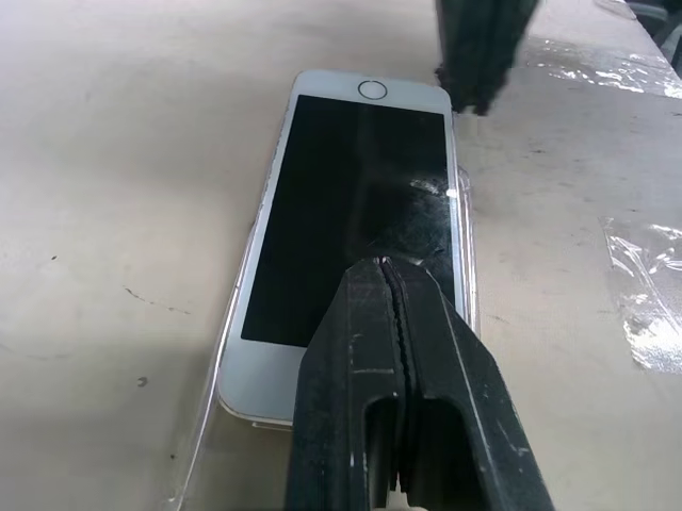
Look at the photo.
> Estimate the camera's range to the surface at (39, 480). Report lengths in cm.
7.8
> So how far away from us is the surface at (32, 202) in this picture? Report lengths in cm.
11.9
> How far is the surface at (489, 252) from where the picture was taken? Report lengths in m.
0.123
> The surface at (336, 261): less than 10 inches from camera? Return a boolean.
True
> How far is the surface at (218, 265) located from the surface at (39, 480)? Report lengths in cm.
5.8
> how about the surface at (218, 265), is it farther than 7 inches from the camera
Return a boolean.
False
